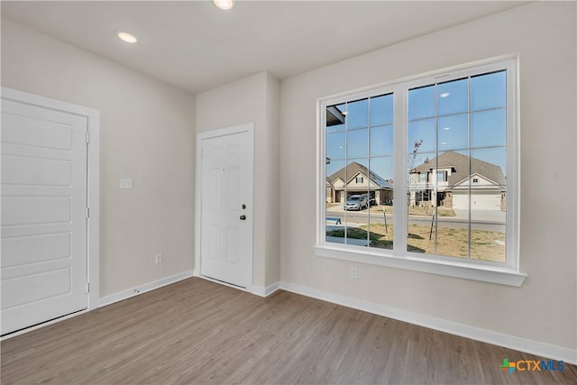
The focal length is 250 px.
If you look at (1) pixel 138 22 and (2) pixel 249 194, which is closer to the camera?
(1) pixel 138 22

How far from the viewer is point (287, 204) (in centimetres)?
319

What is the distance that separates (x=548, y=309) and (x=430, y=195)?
1.19m

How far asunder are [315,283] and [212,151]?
2.28 metres

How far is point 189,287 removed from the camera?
3.27m

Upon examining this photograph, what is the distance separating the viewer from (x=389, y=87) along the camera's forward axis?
8.55ft

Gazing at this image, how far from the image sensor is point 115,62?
283 centimetres

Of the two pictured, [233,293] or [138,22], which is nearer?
[138,22]

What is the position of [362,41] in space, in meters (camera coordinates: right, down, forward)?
(0.74, -1.50, 2.44)

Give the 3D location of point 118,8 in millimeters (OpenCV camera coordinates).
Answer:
(-1390, -1505, 2014)

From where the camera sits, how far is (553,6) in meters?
1.89

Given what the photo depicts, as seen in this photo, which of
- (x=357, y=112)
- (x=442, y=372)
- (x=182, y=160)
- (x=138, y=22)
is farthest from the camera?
(x=182, y=160)

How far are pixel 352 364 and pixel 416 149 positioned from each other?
2.01m

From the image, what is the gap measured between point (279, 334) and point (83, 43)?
341 centimetres

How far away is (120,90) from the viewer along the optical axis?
9.44ft

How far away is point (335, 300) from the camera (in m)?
2.81

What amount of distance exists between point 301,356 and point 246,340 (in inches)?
19.6

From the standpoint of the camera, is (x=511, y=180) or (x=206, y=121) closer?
(x=511, y=180)

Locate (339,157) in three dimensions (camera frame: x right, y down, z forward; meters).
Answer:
(0.61, -0.42, 2.95)

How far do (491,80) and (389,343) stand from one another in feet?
8.05

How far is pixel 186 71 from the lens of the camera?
3035 millimetres

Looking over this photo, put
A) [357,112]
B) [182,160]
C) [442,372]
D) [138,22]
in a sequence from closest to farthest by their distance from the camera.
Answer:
[442,372]
[138,22]
[357,112]
[182,160]

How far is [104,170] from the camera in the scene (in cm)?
273
